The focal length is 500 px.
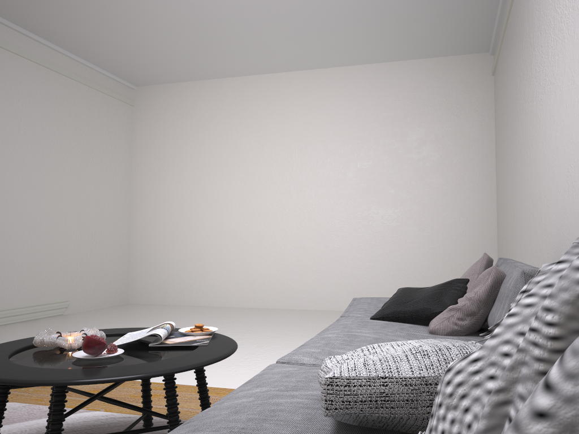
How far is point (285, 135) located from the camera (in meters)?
6.81

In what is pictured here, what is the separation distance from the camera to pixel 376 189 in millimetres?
6433

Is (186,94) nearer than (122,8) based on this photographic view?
No

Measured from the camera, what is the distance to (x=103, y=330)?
225 cm

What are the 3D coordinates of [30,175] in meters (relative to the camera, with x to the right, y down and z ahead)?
(-3.13, -0.47, 5.61)

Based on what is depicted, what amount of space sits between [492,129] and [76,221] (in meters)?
5.28

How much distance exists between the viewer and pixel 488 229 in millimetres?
6041

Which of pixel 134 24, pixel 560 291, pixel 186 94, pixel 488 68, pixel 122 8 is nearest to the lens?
pixel 560 291

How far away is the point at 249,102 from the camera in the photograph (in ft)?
22.9

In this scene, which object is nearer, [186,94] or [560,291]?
[560,291]

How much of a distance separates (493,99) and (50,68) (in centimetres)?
531

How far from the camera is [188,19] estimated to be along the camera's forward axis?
5267 millimetres

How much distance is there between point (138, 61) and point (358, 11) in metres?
3.03

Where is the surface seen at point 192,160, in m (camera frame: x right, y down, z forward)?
(-1.67, -0.82, 7.16)

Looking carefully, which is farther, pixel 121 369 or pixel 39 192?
pixel 39 192

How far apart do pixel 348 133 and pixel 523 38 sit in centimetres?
303

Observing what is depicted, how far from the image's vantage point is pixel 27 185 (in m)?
5.58

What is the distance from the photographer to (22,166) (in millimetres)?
5509

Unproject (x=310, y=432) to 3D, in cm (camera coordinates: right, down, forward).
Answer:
(0, 42, 98)

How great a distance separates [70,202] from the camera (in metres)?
6.21

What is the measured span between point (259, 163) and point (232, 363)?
3.77 meters

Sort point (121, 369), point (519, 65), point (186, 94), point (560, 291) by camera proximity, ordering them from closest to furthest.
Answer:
point (560, 291) < point (121, 369) < point (519, 65) < point (186, 94)

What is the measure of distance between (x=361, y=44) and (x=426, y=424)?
559 cm
